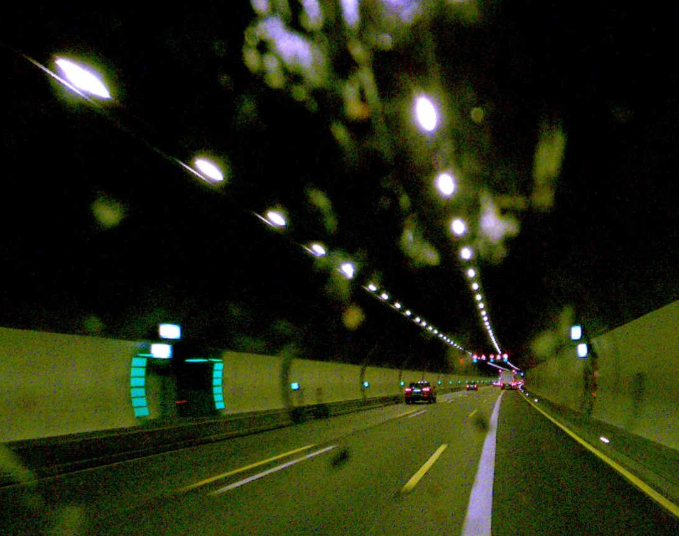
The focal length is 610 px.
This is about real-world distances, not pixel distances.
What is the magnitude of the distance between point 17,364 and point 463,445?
12.5m

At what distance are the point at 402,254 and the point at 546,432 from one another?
16.7 metres

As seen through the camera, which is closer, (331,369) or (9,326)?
(9,326)

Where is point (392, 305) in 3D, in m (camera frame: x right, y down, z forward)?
(4.36, 2.85, 47.41)

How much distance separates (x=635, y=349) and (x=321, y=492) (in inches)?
436

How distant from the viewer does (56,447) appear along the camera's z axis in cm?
1150

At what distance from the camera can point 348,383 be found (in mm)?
51872

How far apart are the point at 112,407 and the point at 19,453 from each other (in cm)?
1190

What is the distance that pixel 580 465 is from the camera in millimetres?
9886

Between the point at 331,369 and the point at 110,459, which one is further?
the point at 331,369

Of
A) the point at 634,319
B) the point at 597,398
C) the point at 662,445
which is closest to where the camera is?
the point at 662,445

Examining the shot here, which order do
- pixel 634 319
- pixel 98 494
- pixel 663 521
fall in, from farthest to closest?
pixel 634 319 → pixel 98 494 → pixel 663 521

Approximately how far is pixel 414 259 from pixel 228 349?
10859 mm

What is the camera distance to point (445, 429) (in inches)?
704

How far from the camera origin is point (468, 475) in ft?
29.1

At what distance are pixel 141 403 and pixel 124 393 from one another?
0.93m

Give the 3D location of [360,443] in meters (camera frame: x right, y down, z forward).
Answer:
(0.52, 3.99, 14.01)

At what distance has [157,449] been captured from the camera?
13041 mm

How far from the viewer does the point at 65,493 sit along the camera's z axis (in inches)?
323

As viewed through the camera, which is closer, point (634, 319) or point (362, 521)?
point (362, 521)

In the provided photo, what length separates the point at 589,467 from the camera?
9521 mm

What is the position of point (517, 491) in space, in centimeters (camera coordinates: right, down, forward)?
(235, 292, 753)

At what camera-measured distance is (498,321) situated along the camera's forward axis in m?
55.9
